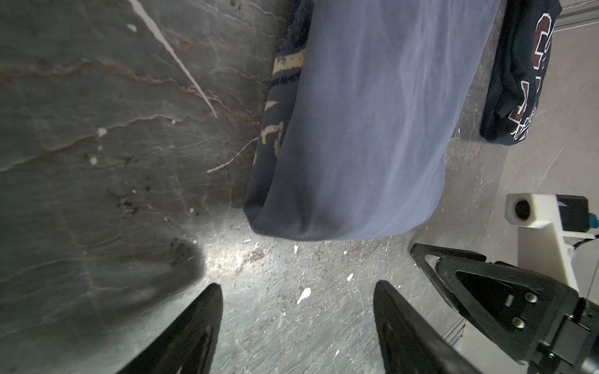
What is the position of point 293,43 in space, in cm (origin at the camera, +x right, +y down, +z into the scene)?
(-0.3, -6.1, 9.8)

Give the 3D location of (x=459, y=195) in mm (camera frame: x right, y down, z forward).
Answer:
(257, 21, 334)

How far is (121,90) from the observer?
0.073 meters

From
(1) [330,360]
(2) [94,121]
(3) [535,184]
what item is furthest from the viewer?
(3) [535,184]

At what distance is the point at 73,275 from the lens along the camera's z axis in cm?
7.4

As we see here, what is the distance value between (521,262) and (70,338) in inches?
11.83

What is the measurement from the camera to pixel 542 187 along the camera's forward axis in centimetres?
50.5

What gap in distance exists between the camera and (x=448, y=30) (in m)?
0.128

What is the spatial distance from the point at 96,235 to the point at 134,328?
0.042m

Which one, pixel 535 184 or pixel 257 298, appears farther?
pixel 535 184

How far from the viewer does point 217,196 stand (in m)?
0.099

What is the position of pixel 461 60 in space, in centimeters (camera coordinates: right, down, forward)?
(11.5, -8.0, 14.8)

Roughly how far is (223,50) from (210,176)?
0.169 ft

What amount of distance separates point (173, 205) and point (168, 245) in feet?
0.055

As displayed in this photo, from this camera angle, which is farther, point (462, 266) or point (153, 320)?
point (462, 266)

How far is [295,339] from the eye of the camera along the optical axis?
0.151 m

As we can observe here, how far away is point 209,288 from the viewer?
0.083 m

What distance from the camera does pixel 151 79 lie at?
0.077 m

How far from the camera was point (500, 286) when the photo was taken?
0.174 meters

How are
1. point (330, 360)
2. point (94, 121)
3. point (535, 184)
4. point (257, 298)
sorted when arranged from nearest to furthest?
1. point (94, 121)
2. point (257, 298)
3. point (330, 360)
4. point (535, 184)

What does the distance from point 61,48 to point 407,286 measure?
334 millimetres

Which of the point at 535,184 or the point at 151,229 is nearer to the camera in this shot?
the point at 151,229

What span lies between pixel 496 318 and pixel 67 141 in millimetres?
283
